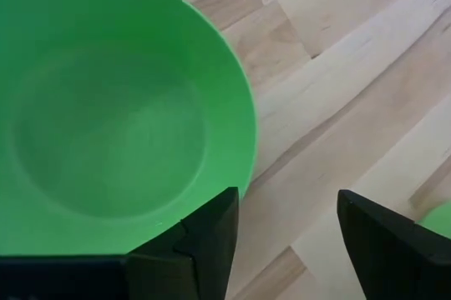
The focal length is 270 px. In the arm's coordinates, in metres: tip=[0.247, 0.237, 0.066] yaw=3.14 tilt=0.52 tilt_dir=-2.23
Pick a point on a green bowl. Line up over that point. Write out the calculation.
Green bowl: pixel (125, 138)
Where the gripper would land: (251, 189)
Gap right in the image ≈ -0.067 m
Gap up in the image ≈ 0.028 m
Image right, in the arm's axes = (cos(yaw), sin(yaw)) = (cos(3.14), sin(3.14)) = (-1.000, 0.002)
Image up, in the arm's axes = (-sin(yaw), cos(yaw)) = (-0.002, -1.000)
Move = gap right × image right + gap up × image up = -0.067 × (-1.000, 0.002) + 0.028 × (-0.002, -1.000) = (0.067, -0.028) m
Goal = tip + move = (0.247, 0.237) + (0.067, -0.028) = (0.314, 0.209) m
Distance to move = √(0.067² + (-0.028)²) = 0.073 m
Already lined up (within 0.02 m)? 0.073 ≥ 0.02, so no
